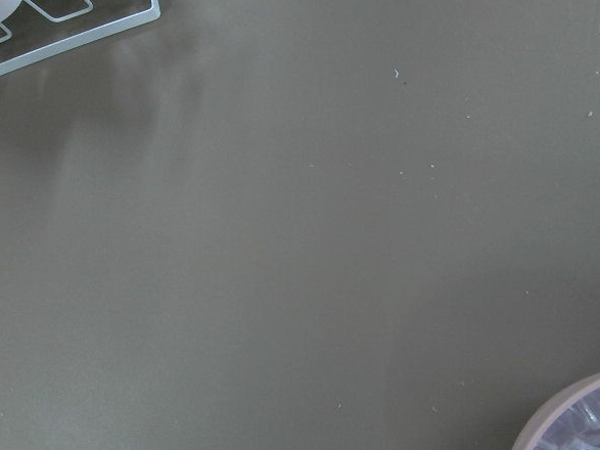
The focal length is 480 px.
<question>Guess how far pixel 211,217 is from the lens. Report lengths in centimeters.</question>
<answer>40.8 centimeters.</answer>
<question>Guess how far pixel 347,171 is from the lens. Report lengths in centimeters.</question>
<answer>39.3 centimeters.</answer>
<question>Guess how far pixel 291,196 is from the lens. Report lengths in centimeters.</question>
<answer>39.8 centimeters.</answer>
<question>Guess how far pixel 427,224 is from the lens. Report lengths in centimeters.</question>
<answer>37.6 centimeters.</answer>
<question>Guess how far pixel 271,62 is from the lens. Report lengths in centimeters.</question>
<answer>41.8 centimeters.</answer>
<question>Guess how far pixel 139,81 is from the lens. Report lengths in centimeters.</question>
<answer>43.8 centimeters.</answer>
